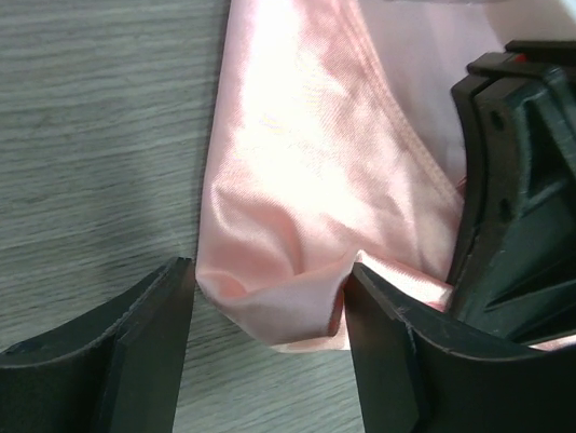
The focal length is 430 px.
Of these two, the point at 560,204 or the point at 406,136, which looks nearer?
the point at 560,204

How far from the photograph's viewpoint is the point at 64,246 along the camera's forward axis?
5.76 inches

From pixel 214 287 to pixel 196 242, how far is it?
0.02 metres

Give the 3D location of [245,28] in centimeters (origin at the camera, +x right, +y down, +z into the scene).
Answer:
(-1.7, -7.5, 16.9)

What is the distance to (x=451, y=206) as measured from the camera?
0.666 feet

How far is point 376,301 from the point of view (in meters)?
0.10

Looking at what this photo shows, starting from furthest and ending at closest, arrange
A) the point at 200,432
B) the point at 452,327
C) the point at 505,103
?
the point at 200,432 → the point at 505,103 → the point at 452,327

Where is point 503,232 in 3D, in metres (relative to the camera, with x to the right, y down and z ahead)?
(0.080, 0.006, 0.159)

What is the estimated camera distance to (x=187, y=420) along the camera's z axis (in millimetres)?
160

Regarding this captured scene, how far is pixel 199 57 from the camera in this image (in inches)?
6.59

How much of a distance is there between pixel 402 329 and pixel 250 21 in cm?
13.7

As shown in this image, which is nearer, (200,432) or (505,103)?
(505,103)

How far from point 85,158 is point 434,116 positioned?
15.7 centimetres

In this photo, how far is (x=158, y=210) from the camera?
0.16 metres

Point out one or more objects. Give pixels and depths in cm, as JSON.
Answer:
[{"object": "napkin", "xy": [287, 176], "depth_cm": 17.5}]

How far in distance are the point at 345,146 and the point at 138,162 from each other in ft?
0.28

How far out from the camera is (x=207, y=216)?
0.16 m

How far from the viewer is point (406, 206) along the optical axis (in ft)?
0.64
